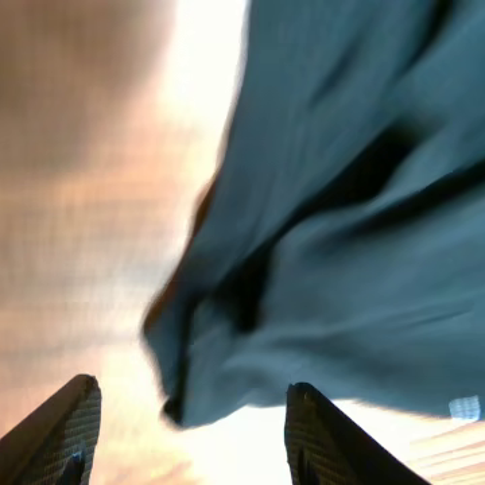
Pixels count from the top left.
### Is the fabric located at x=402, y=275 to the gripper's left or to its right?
right

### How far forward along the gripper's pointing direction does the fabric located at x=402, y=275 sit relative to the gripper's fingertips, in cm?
8.3 centimeters

